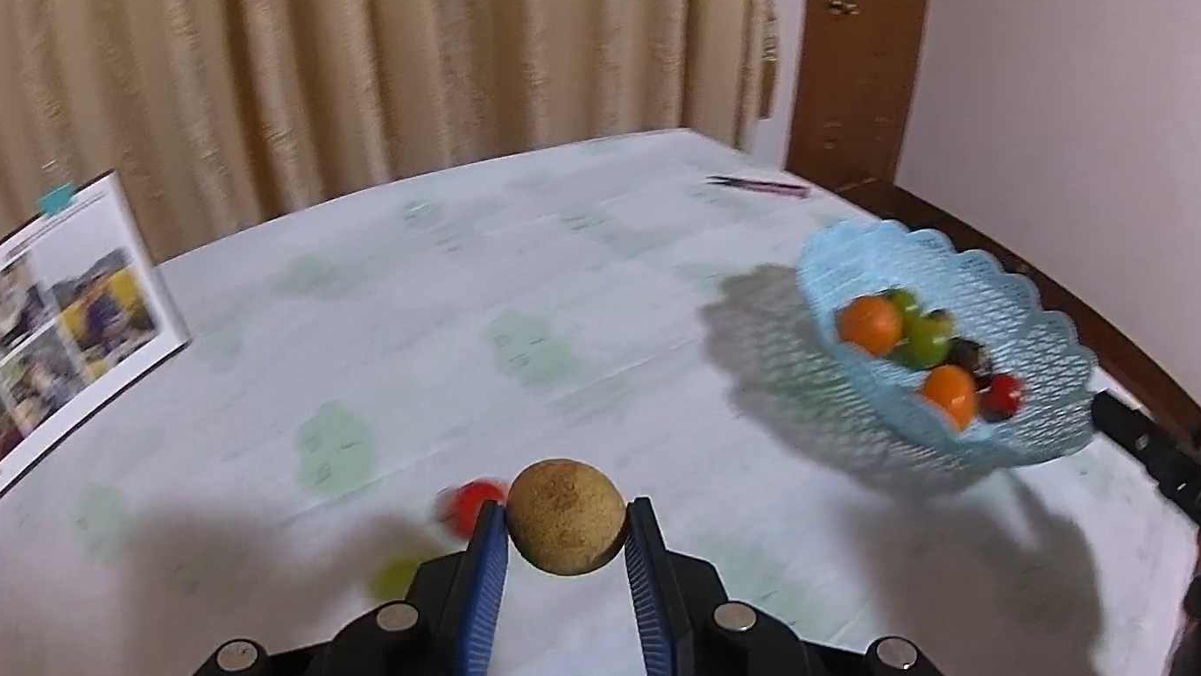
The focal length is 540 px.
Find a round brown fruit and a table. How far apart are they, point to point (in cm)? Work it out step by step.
Round brown fruit: at (566, 516), depth ~ 11.1 cm
Table: at (483, 288), depth ~ 35.9 cm
Gap across the image ~ 10.5 cm
Depth gap = 35.9 - 11.1 = 24.8 cm
Distance = sqrt(gap across the image**2 + depth gap**2) = sqrt(10.5**2 + 24.8**2) = 26.9 cm
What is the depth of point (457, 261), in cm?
38.5
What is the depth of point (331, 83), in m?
0.63
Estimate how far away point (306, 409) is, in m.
0.28
